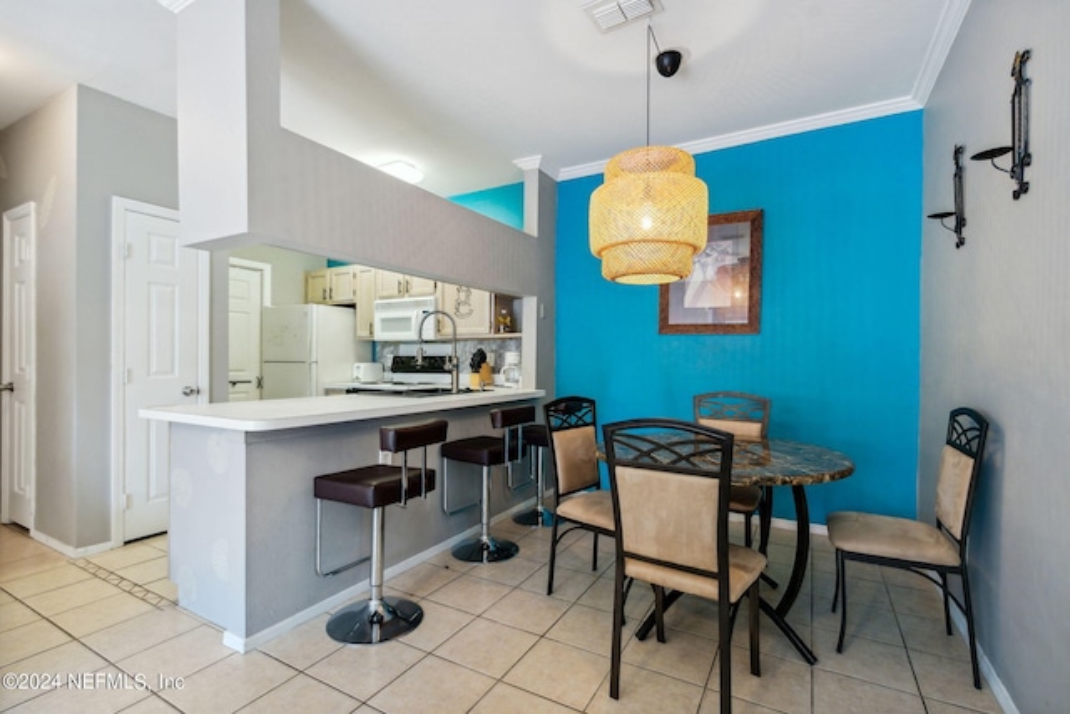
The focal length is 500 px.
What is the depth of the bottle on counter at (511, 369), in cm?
463.7
